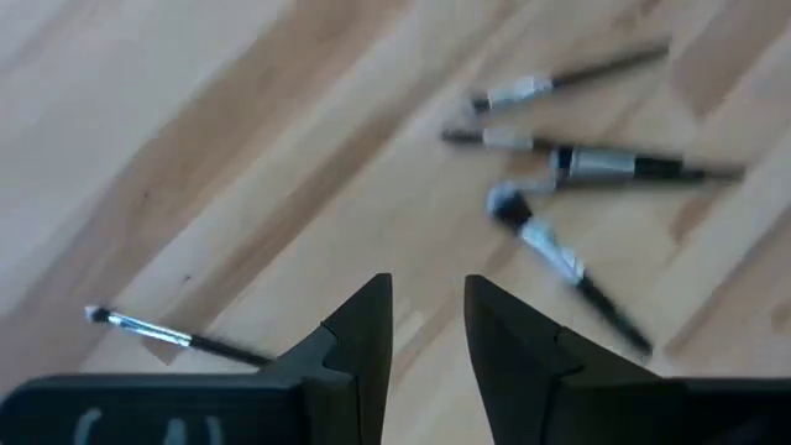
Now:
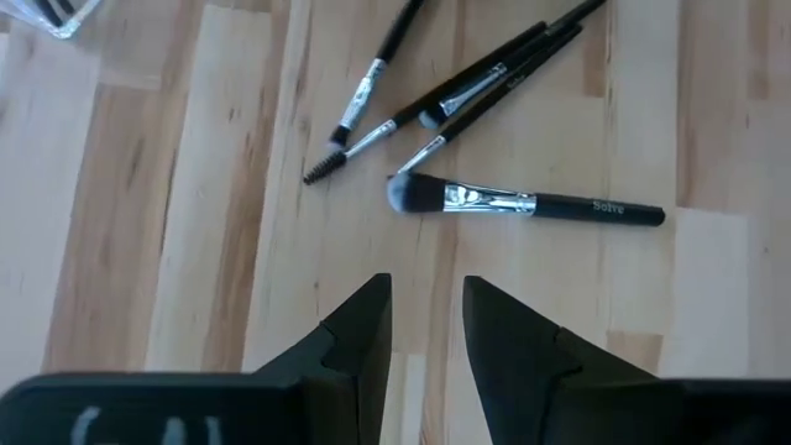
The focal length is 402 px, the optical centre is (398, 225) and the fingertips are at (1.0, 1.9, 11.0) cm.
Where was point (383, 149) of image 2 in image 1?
[510, 155]
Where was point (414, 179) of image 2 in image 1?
[516, 197]
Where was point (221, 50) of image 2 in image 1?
out of view
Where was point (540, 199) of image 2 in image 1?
[587, 277]
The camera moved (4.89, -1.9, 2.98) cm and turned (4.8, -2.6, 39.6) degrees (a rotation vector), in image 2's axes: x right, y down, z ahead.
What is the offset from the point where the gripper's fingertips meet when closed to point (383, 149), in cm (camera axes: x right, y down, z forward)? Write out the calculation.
In image 1: (510, 155)
Lens distortion: small
Corrected for the turn = (510, 155) rotated by (-4.8, 2.6, -39.6) degrees = (467, 126)
Shift in x = 467 - 383 = 84 px
Pixels from centre = 467 - 398 = 69 px
Depth = (focal length · move right - pixels from centre · move ahead) / shift = (402 · 4.89 - 69 · 2.98) / 84 = (1965.78 - 205.62) / 84 = 1760.16 / 84 = 21.0 cm
Right of the camera = (x - centre x) · depth / focal length = (383 - 398) · 21.0 / 402 = -0.8 cm
Down from the camera = (y - centre y) · depth / focal length = (149 - 225) · 21.0 / 402 = -4.0 cm
Offset = (right, down, depth) - fingertips = (-0.8, -4.0, 21.0) - (1.0, 1.9, 11.0) = (-1.8, -5.9, 10.0) cm
Would closing now pinch that exact spot? no
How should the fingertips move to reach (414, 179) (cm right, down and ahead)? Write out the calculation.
In image 1: (516, 197)
Lens distortion: small
Corrected for the turn = (516, 197) rotated by (-4.8, 2.6, -39.6) degrees = (499, 153)
Shift in x = 499 - 414 = 85 px
Pixels from centre = 499 - 398 = 101 px
Depth = (focal length · move right - pixels from centre · move ahead) / shift = (402 · 4.89 - 101 · 2.98) / 85 = (1965.78 - 300.98) / 85 = 1664.8 / 85 = 19.6 cm
Right of the camera = (x - centre x) · depth / focal length = (414 - 398) · 19.6 / 402 = 0.8 cm
Down from the camera = (y - centre y) · depth / focal length = (179 - 225) · 19.6 / 402 = -2.2 cm
Offset = (right, down, depth) - fingertips = (0.8, -2.2, 19.6) - (1.0, 1.9, 11.0) = (-0.2, -4.1, 8.6) cm
Would closing now pinch that exact spot? no
